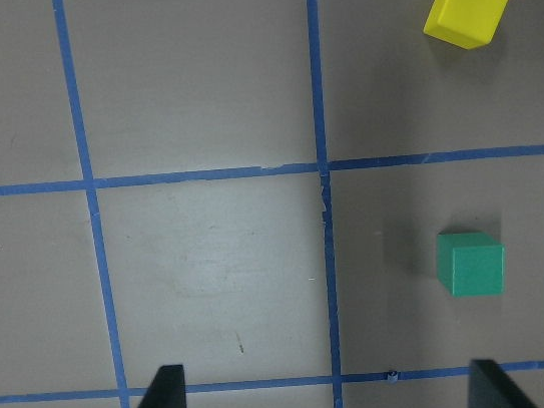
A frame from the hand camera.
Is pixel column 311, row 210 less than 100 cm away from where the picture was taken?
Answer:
Yep.
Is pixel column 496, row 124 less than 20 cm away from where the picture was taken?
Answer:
Nope.
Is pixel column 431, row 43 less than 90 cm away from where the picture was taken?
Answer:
Yep.
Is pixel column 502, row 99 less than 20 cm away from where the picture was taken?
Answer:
Nope.
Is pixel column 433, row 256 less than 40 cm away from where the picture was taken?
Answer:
Nope.
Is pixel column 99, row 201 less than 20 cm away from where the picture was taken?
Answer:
Nope.
